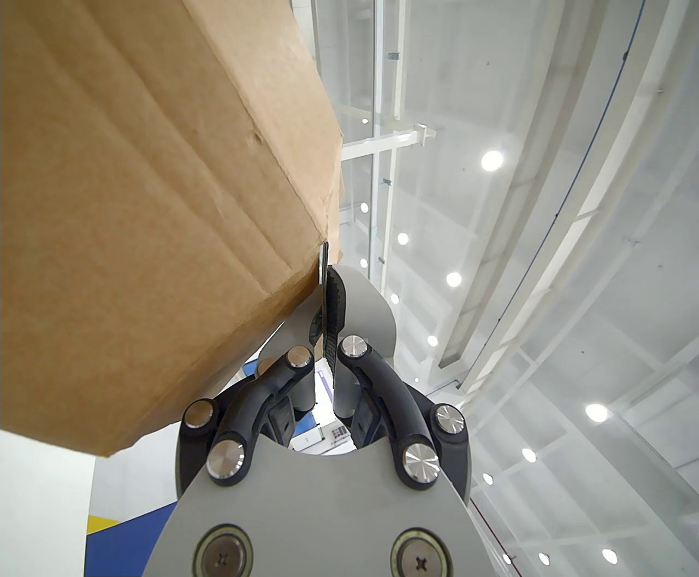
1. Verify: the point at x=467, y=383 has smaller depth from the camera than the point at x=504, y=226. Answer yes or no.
no
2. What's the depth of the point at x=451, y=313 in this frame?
367 centimetres
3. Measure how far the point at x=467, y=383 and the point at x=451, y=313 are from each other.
134 centimetres
